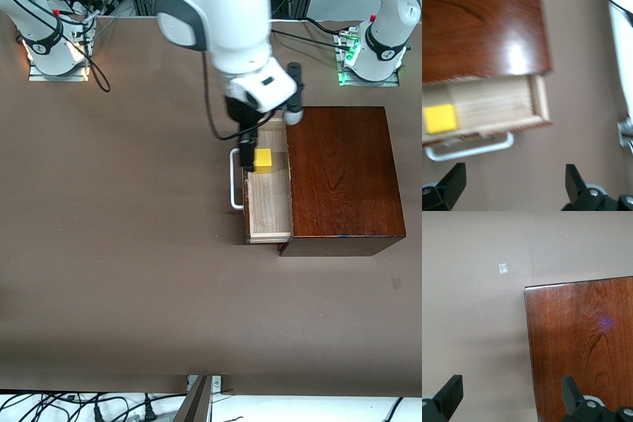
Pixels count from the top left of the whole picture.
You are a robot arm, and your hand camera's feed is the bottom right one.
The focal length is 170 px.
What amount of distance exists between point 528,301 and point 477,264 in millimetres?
288

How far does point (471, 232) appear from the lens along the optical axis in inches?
21.08

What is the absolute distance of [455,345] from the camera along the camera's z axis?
1.879 feet

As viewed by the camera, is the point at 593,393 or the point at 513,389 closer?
the point at 593,393

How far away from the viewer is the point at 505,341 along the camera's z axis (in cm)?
57.8

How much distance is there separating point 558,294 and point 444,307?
1.301ft

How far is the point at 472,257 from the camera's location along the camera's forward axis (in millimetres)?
544

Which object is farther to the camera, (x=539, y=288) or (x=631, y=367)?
(x=631, y=367)

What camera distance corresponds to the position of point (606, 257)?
0.561 metres

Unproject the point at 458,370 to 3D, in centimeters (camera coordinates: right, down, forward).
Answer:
(-24.1, 18.9, 58.3)

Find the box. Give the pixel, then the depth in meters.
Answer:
[587, 343], 0.372 meters

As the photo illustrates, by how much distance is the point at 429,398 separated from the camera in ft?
0.376

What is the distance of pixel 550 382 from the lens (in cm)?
37.8

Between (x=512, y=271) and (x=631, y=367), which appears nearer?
(x=631, y=367)

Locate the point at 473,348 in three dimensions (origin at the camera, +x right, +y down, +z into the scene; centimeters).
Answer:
(-18.7, 11.1, 57.6)

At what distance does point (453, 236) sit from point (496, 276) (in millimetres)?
186

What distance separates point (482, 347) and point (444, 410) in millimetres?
467

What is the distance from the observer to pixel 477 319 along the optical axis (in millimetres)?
566
